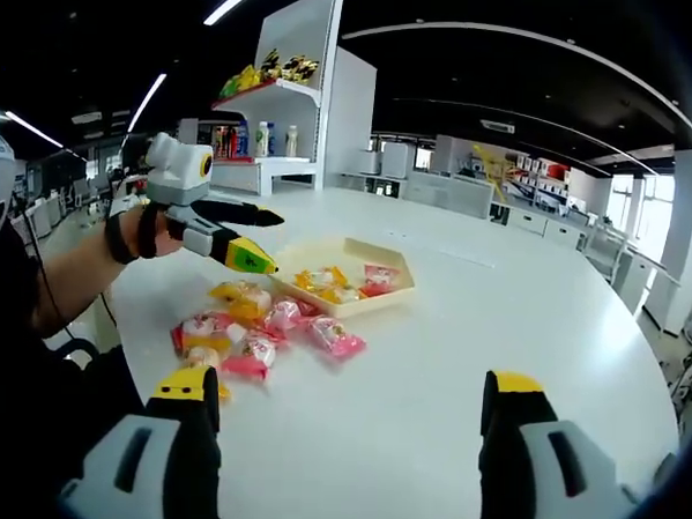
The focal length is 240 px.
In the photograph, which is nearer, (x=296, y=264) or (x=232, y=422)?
(x=232, y=422)

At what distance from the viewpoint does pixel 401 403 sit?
178 mm

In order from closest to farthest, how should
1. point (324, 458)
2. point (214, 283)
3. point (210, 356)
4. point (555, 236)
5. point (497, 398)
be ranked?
1. point (497, 398)
2. point (324, 458)
3. point (210, 356)
4. point (214, 283)
5. point (555, 236)

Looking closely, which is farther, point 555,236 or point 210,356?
point 555,236

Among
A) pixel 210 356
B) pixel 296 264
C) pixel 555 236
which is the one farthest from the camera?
pixel 555 236

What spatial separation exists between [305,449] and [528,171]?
23.628 ft

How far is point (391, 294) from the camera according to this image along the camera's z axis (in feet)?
0.941

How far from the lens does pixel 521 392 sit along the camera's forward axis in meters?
0.067

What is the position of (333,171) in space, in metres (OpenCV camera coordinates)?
(-0.160, -1.097, 2.896)

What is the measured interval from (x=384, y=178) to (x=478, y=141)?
464.6 cm

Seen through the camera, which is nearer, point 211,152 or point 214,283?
point 211,152

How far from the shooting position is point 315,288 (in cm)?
30.8

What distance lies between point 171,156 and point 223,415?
0.249 meters

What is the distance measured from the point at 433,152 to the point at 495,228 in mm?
6103

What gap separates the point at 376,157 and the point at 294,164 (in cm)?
184.5

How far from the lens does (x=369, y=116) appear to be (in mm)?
3201

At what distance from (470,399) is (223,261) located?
0.870 feet

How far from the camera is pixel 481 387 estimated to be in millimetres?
189

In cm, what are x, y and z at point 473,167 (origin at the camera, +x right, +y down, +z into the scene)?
(349.6, -254.3, 569.3)

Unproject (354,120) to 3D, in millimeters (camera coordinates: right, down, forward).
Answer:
(107, -1908, 2957)

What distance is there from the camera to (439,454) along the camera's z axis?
5.08 inches

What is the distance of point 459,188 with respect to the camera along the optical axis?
42.18 inches

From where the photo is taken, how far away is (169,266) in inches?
13.95
